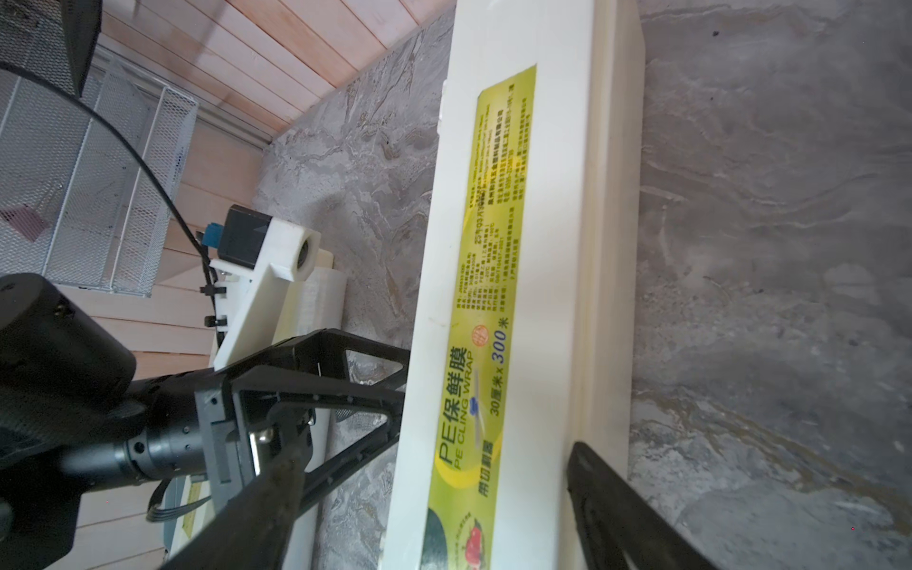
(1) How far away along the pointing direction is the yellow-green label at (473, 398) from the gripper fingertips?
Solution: 2.9cm
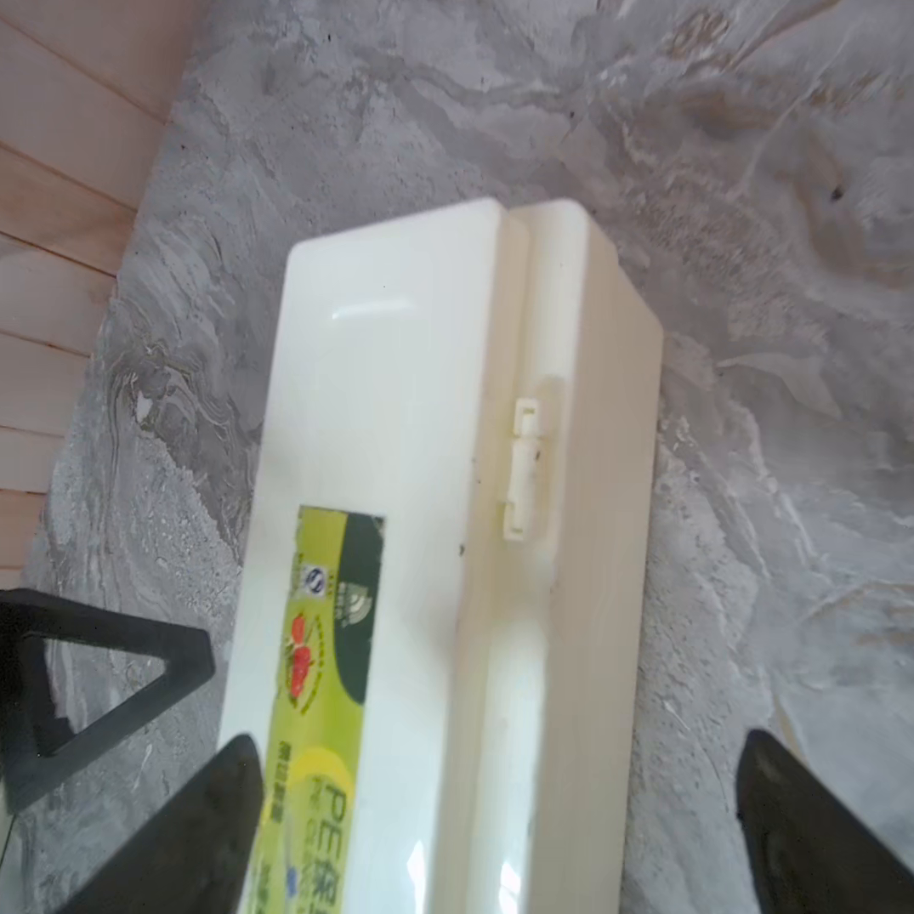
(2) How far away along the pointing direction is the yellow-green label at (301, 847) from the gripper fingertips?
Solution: 1.6cm
